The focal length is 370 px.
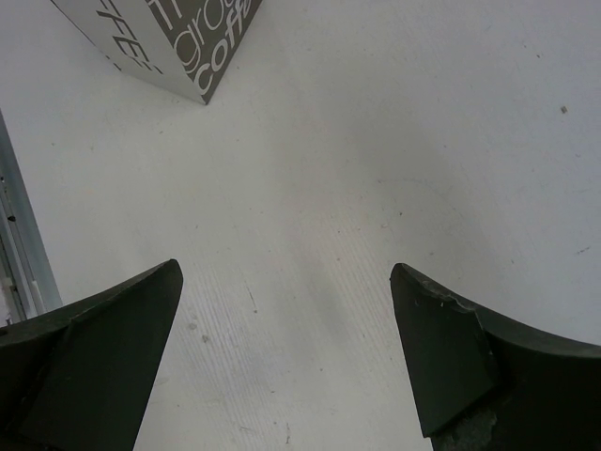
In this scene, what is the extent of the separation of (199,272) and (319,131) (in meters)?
0.16

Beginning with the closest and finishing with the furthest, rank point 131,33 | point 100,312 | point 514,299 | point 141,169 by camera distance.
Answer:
point 100,312, point 131,33, point 514,299, point 141,169

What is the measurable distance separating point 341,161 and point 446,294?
22.9 centimetres

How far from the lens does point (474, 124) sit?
0.33 m

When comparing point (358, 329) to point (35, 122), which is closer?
point (358, 329)

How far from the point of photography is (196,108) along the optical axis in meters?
0.34

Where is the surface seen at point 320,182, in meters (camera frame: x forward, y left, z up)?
(0.322, -0.017, 0.042)

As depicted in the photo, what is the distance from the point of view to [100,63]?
34.5 centimetres

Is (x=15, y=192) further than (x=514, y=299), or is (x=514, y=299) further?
(x=15, y=192)

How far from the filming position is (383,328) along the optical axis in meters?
0.30

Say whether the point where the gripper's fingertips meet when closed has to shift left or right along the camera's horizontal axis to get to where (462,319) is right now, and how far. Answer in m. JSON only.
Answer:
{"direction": "right", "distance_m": 0.046}

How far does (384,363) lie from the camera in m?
0.30

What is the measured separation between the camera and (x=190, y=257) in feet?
1.03

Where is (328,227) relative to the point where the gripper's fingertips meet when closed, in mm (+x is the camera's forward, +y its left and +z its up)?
(167, -30, 19)

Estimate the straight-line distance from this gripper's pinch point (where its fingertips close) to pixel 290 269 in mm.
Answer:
163

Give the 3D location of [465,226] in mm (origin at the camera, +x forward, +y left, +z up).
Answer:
(312, -140, 4)

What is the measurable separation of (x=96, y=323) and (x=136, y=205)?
0.26 metres

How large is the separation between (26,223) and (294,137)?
251mm

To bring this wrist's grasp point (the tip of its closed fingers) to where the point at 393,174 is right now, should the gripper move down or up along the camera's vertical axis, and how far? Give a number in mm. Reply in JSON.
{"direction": "up", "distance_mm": 66}

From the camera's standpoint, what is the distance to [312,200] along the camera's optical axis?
1.049 feet

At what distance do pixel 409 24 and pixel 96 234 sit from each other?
344 mm

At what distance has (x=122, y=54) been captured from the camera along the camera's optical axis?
31.0 centimetres

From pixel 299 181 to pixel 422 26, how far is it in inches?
7.39

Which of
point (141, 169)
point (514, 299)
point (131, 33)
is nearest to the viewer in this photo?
point (131, 33)

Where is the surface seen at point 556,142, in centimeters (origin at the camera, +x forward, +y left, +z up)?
(32.0, -22.5, 7.8)

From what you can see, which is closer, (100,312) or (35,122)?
(100,312)

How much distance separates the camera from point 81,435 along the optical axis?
3.31 inches
